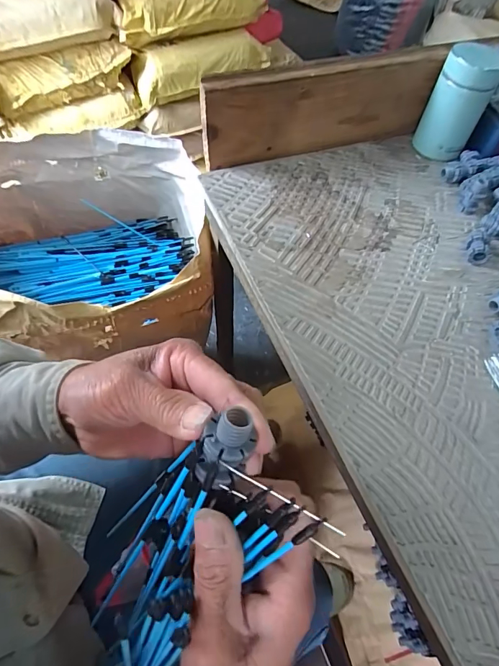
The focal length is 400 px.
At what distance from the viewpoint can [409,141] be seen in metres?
0.537

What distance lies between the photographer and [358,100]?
1.543ft

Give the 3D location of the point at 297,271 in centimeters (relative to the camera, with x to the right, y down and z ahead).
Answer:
(4.9, -6.2, 40.0)

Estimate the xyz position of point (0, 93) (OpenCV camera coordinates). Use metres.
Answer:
(-0.653, -0.632, 1.079)

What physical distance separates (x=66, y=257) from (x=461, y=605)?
0.635m

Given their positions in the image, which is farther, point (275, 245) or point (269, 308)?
point (275, 245)

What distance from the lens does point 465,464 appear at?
0.999ft

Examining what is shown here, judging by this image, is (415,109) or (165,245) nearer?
(415,109)

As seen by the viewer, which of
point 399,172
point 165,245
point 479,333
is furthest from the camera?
point 165,245

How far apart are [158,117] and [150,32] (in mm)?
228

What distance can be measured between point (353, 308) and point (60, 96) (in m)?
1.201

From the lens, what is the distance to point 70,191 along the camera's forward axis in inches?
26.81

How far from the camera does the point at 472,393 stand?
33.9 cm

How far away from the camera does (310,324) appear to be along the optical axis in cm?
36.6

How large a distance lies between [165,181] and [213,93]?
30.5 centimetres

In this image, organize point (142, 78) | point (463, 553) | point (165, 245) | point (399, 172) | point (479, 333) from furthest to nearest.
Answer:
point (142, 78)
point (165, 245)
point (399, 172)
point (479, 333)
point (463, 553)

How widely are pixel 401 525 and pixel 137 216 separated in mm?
670

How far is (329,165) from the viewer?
494 millimetres

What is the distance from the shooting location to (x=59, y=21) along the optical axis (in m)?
1.019

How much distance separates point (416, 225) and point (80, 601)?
1.609 ft

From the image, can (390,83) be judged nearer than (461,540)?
No

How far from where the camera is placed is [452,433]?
31.8 centimetres

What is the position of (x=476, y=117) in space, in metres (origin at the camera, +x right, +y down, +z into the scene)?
(0.271, -0.258, 0.473)
